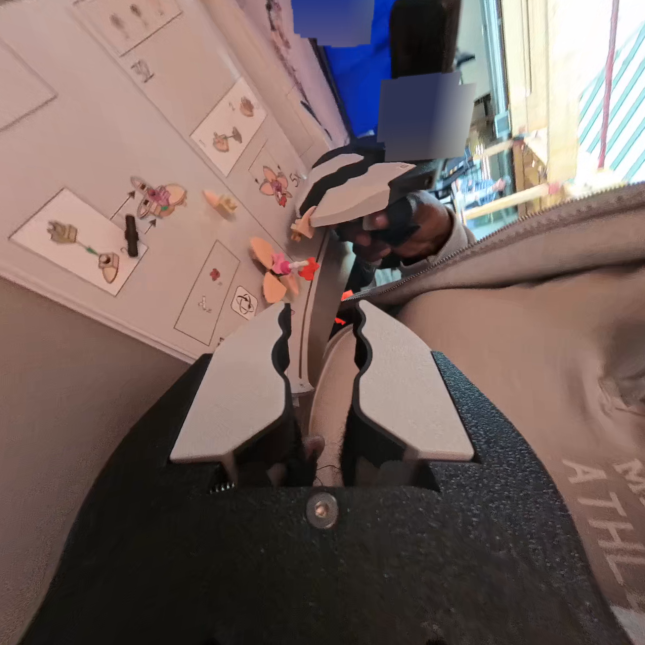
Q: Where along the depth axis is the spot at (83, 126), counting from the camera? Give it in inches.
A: 4 inches
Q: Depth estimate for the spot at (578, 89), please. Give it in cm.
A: 405 centimetres
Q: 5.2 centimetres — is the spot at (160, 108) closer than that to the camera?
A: No
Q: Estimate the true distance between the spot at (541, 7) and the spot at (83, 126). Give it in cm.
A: 630 centimetres
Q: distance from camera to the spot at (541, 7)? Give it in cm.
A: 367 centimetres
